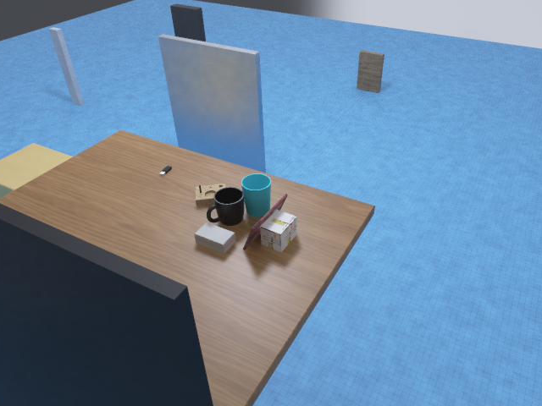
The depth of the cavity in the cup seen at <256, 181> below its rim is 8.3 cm.
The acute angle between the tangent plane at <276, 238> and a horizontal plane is 90°.
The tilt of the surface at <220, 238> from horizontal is 1°.
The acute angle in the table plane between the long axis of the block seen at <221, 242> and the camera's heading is 58°.
